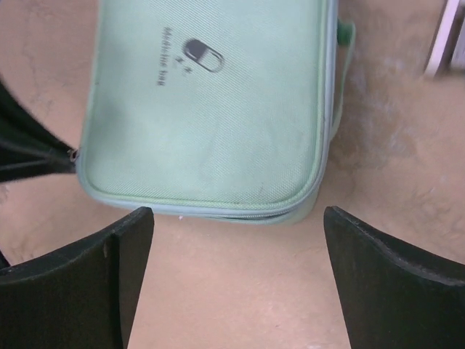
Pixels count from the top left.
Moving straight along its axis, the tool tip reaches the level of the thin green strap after 22.8 centimeters.
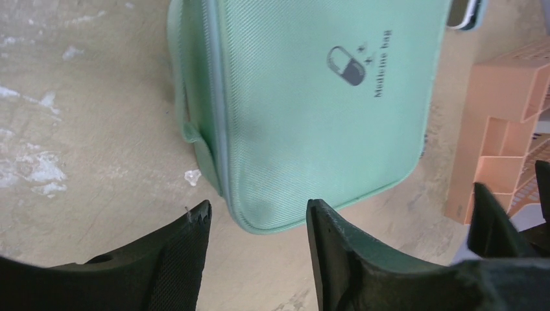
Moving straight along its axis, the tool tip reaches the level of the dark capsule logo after 10.6 centimeters.
